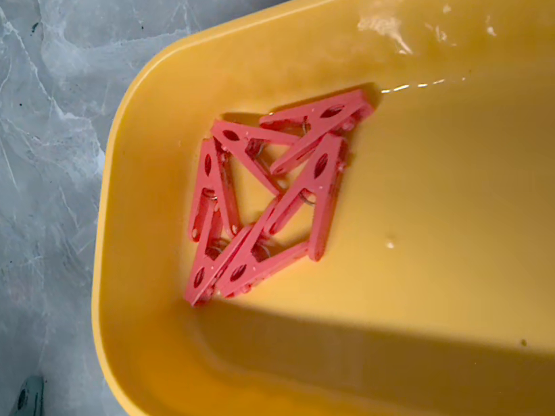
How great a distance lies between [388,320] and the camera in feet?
0.693

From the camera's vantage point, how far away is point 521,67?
0.679ft

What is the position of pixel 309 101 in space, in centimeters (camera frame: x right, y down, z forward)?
(1.4, -5.1, 24.4)

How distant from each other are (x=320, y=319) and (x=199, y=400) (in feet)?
0.215

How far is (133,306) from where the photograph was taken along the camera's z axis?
0.213 meters

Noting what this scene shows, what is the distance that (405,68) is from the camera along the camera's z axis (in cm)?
21.8

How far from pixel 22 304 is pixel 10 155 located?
0.417 ft

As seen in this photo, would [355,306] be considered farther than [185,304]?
No

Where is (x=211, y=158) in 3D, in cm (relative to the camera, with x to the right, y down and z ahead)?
(-3.7, -2.6, 25.0)

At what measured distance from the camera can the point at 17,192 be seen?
35.0cm

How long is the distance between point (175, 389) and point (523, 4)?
0.626 feet

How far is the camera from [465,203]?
0.681ft

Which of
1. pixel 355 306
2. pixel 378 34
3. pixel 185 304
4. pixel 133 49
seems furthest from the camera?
pixel 133 49

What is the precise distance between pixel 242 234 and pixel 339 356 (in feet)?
0.226

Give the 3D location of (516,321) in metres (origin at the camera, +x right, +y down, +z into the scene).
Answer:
(0.083, 0.039, 0.195)

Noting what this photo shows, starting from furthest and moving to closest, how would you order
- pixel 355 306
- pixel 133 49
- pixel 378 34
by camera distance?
pixel 133 49
pixel 355 306
pixel 378 34

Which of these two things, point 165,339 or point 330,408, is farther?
point 165,339

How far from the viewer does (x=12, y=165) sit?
35.8 centimetres

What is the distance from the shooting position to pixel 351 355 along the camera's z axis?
0.704 feet

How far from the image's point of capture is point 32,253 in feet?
1.079

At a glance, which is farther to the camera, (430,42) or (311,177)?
(311,177)

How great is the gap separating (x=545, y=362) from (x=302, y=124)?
0.131 m

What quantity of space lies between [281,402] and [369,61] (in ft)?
0.471
